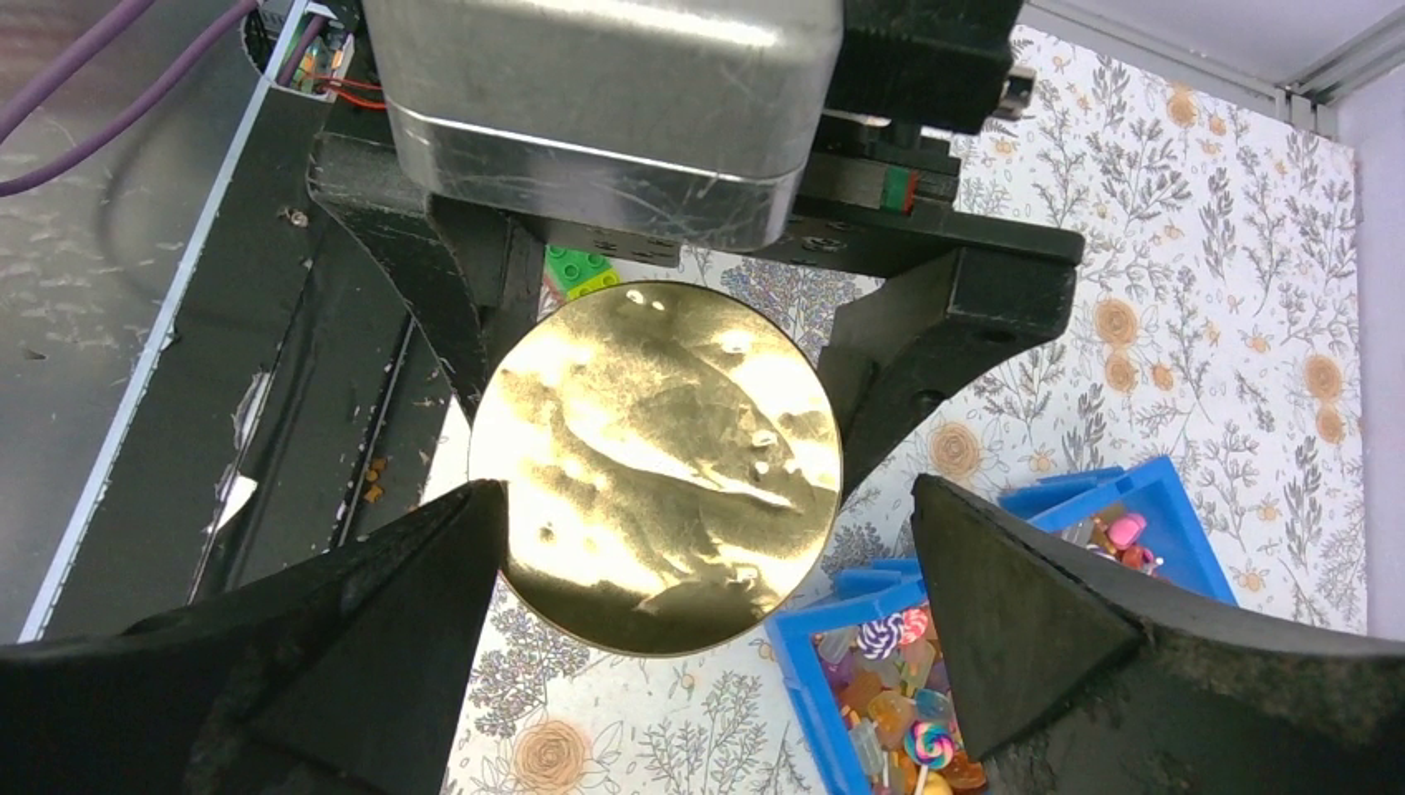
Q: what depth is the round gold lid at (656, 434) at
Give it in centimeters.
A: 15.7 cm.
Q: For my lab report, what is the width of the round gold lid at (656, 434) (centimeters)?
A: 7.4 cm.
